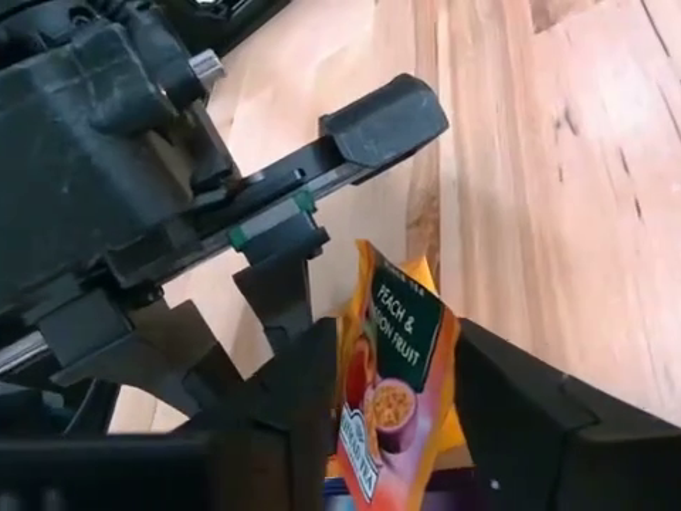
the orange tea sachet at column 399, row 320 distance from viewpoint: 0.101 m
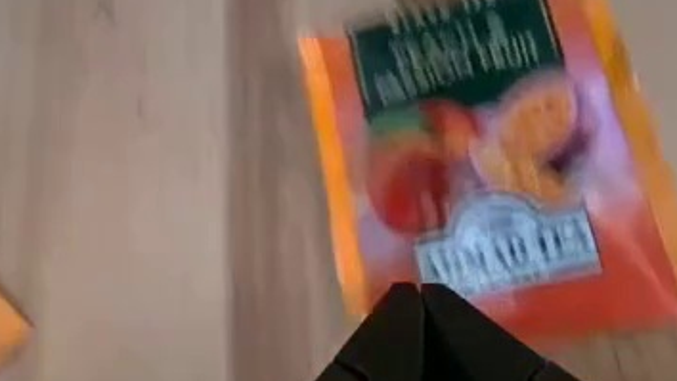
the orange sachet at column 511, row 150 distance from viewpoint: 0.122 m
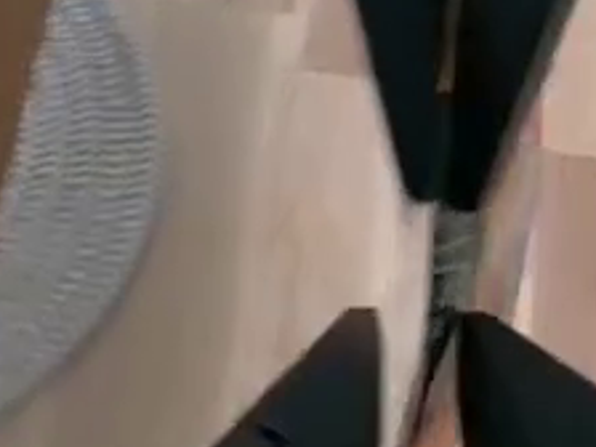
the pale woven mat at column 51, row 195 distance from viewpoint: 0.270 m
